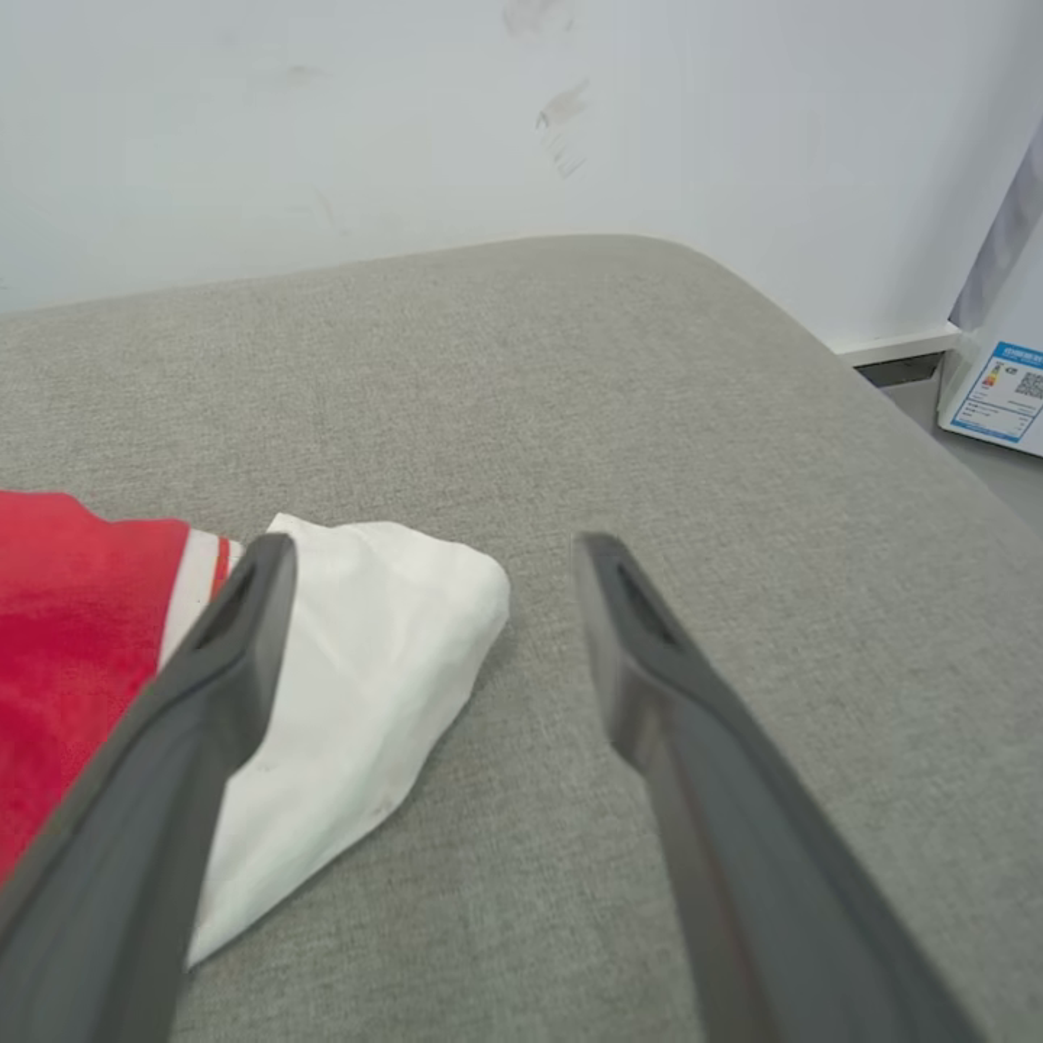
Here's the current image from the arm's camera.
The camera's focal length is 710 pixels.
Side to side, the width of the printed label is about 7.1 cm.
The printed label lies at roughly 70.2 cm from the camera.
